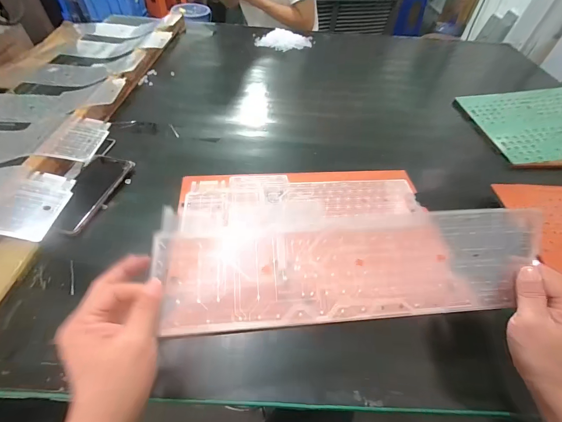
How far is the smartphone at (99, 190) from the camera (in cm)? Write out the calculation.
Opposite edges: (120, 159), (56, 232)
Real size parallel to the image plane: about 16.8 cm
Apparent size = sqrt((120 - 56)^2 + (232 - 159)^2) = 97 px
Focal length: about 280 px
Depth = focal length * real size / apparent size = 280 * 16.8 / 97 = 48.5 cm
